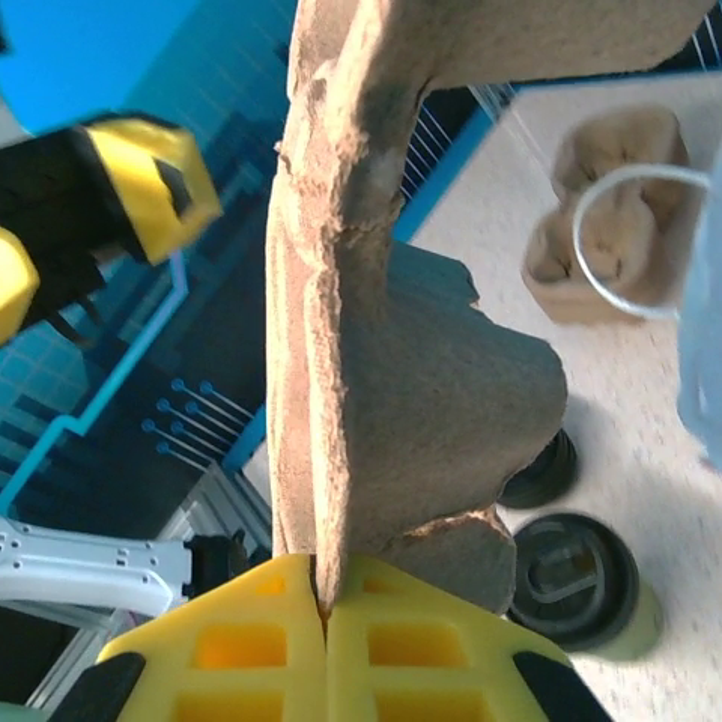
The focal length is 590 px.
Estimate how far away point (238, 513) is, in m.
0.812
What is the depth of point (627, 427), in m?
0.506
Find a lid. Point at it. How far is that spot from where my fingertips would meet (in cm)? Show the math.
Where the fingertips would meet: pixel (326, 585), depth ≈ 9.3 cm
Lid: pixel (578, 582), depth ≈ 35.3 cm
Forward = object depth - fingertip depth = 35.3 - 9.3 = 26.0 cm
Right of the fingertips ≈ 15.6 cm
Down from the fingertips ≈ 9.6 cm
Distance = sqrt(forward^2 + right^2 + down^2) = sqrt(26.0^2 + 15.6^2 + 9.6^2) = 31.8 cm
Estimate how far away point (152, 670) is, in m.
0.059
